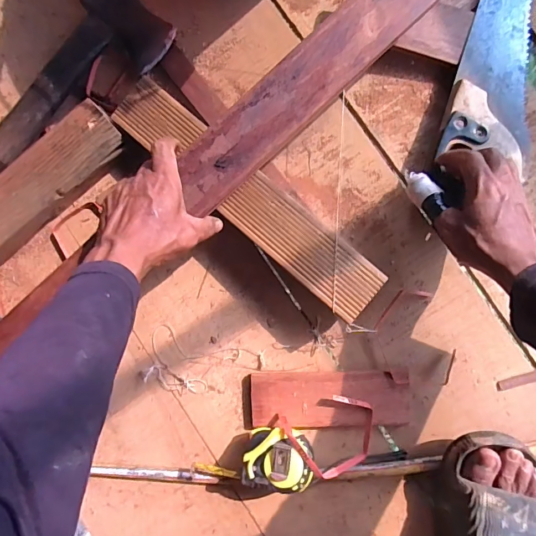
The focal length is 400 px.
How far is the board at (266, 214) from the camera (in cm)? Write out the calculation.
Edges: (126, 97), (370, 301)
Actual span ≈ 36.7 cm
Apparent span = √((370 - 126)² + (301 - 97)²) = 318 px
Distance from the camera = focal length · actual span / apparent span = 400 · 36.7 / 318 = 46.2 cm
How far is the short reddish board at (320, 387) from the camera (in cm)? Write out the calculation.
Edges: (250, 400), (410, 398)
Actual span ≈ 19.4 cm
Apparent span = √((410 - 250)² + (400 - 398)²) = 160 px
Distance from the camera = focal length · actual span / apparent span = 400 · 19.4 / 160 = 48.5 cm
